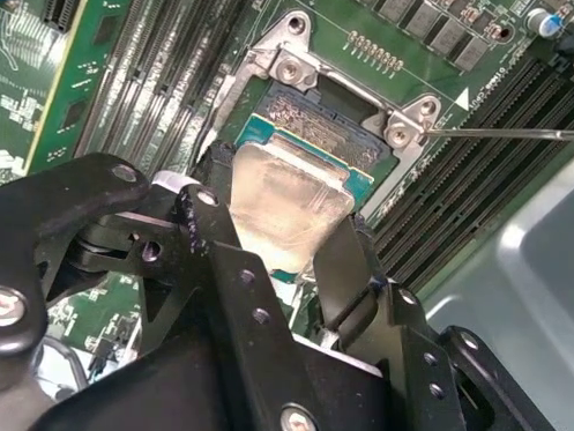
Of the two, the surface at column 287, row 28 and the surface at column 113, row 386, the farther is the surface at column 287, row 28.
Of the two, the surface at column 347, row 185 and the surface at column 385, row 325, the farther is the surface at column 347, row 185.
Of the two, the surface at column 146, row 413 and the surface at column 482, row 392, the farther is the surface at column 482, row 392.
